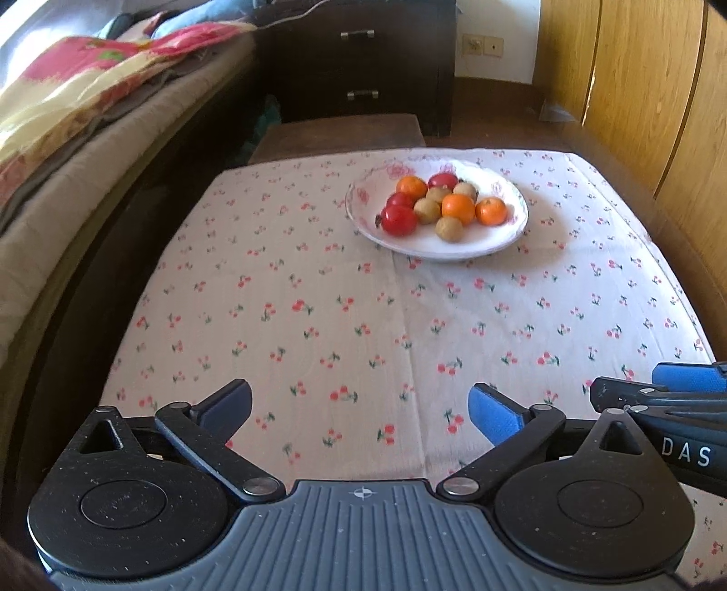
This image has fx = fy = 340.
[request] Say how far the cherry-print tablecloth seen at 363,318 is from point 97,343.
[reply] approx. 26.7cm
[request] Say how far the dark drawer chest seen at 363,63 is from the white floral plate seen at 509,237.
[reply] approx. 81.7cm
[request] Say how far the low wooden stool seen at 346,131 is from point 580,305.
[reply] approx. 44.0cm
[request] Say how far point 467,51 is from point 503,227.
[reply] approx. 119.8cm
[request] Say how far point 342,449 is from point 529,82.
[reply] approx. 155.0cm
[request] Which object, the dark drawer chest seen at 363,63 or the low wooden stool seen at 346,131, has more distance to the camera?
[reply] the dark drawer chest
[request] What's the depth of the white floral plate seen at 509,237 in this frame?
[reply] approx. 27.8cm
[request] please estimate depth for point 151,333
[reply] approx. 27.1cm
